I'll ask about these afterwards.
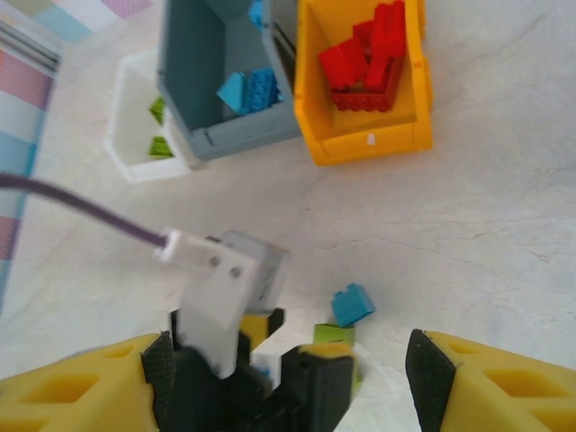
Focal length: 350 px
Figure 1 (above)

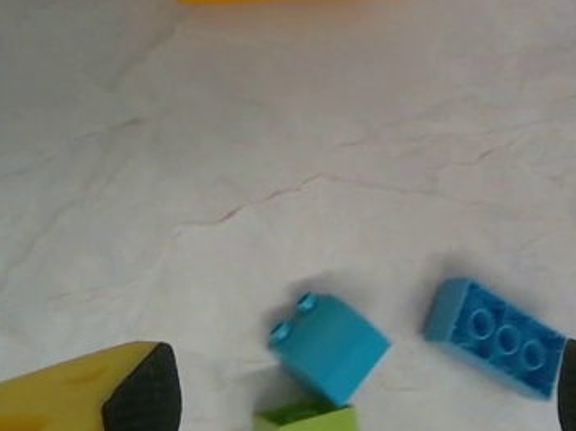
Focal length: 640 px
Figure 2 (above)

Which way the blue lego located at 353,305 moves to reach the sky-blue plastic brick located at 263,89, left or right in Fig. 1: left.
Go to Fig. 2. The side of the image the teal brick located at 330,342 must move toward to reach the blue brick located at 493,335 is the right.
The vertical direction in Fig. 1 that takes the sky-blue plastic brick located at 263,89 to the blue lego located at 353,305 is down.
